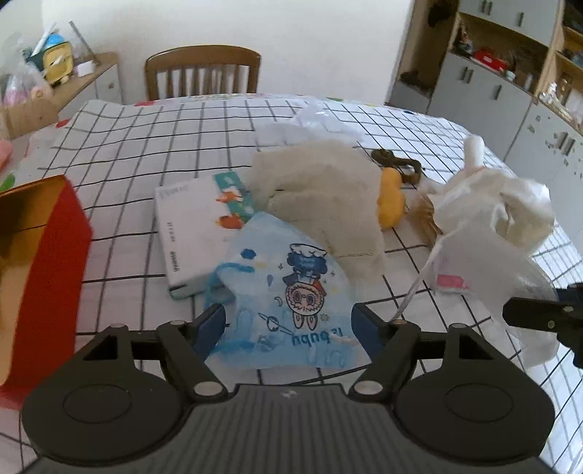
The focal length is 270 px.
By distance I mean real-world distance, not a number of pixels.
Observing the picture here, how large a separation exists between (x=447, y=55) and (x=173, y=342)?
9.500 ft

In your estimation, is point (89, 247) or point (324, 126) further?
point (324, 126)

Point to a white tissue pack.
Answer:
(197, 226)

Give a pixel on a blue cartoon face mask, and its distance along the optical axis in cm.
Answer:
(292, 292), 18.0 cm

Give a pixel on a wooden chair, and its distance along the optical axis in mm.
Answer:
[202,71], 906 mm

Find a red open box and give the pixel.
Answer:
[44, 263]

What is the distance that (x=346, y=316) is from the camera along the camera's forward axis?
0.597 ft

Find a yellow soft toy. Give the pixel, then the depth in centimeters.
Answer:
[391,201], 24.4 centimeters

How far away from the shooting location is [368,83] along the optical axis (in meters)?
1.178

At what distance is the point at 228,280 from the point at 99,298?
11.1 cm

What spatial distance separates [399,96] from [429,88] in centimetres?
40.8

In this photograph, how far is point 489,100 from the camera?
5.107ft

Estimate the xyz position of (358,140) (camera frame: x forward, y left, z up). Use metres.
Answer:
(0.395, -0.107, 0.159)

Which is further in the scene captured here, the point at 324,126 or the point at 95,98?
the point at 95,98

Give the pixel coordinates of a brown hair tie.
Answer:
(396, 160)

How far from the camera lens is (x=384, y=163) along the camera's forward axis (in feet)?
1.111

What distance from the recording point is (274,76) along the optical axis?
104.6 centimetres

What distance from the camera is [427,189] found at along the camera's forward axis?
10.25 inches

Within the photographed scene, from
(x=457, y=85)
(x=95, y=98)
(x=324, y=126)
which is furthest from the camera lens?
(x=457, y=85)

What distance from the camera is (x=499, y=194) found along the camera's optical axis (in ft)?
0.628

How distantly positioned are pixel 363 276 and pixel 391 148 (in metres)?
0.272

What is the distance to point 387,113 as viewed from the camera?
0.519m

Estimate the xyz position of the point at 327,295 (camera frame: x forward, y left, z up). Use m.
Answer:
(0.188, -0.027, -0.037)
